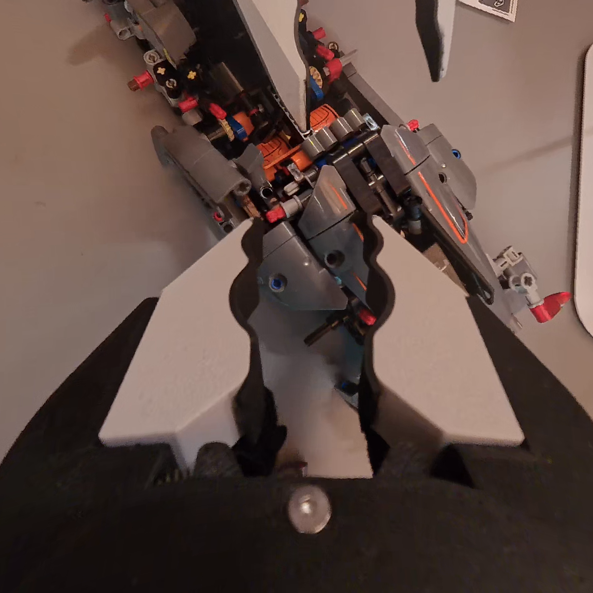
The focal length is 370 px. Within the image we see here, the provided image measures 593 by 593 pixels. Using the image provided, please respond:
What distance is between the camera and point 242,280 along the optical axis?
3.94 inches

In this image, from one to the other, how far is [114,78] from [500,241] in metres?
0.248

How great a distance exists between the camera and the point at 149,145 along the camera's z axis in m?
0.198

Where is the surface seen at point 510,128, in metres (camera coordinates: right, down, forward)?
(0.144, -0.114, 0.228)

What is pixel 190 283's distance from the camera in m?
0.098

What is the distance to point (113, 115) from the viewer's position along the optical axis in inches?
7.71

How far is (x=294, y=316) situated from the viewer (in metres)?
0.203

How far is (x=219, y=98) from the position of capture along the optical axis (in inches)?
6.64

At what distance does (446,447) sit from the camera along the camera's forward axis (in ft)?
0.213

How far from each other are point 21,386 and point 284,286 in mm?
134

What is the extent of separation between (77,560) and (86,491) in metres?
0.011

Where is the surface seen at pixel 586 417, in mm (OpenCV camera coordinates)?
(52, 21, 66)

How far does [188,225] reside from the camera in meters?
0.199

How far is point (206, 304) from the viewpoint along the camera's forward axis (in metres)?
0.091

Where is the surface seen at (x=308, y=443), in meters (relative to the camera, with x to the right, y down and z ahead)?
(0.007, 0.074, 0.201)

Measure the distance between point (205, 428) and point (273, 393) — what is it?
134 millimetres
